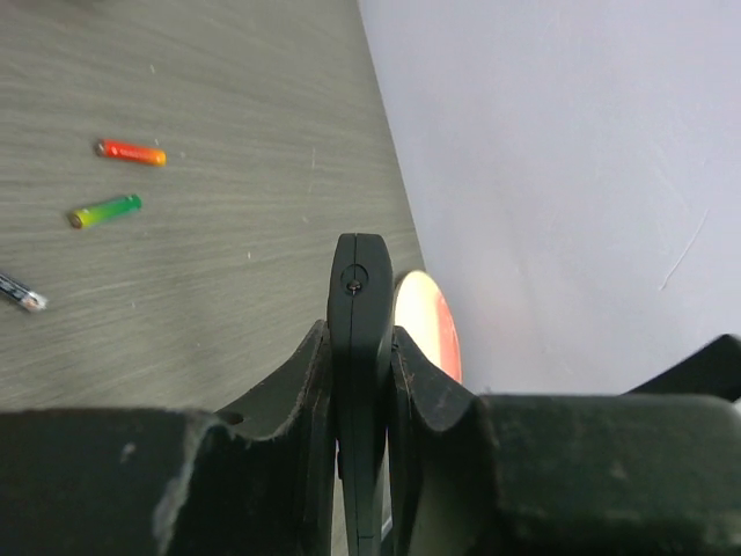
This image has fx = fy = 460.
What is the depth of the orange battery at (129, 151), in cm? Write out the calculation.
Actual size ≈ 4.3 cm
Opposite edges: (96, 146), (165, 158)
Size in the image = √((165 − 96)² + (158 − 146)²) = 70 px
Depth = focal length × actual size ÷ size in the image = 460 × 4.3 ÷ 70 = 28.3 cm
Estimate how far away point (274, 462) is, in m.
0.05
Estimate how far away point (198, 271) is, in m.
0.32
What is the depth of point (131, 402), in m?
0.26
